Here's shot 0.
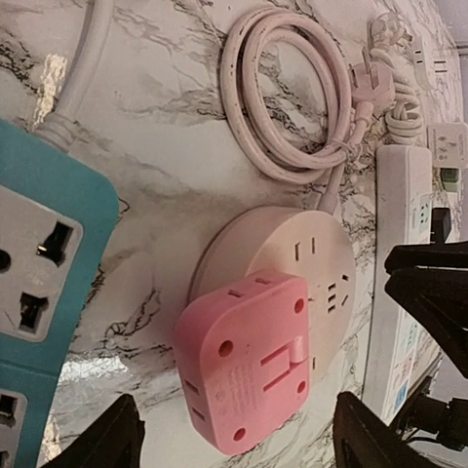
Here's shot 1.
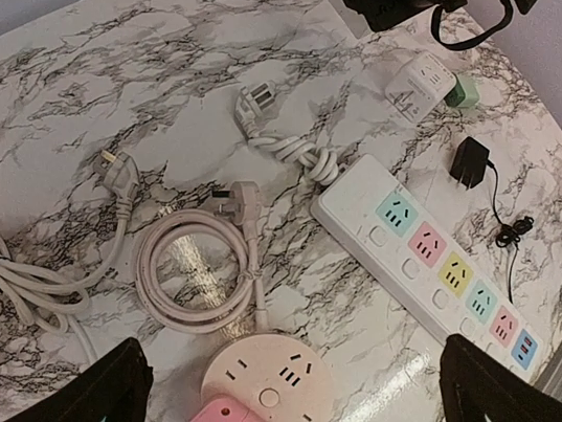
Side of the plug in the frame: left.
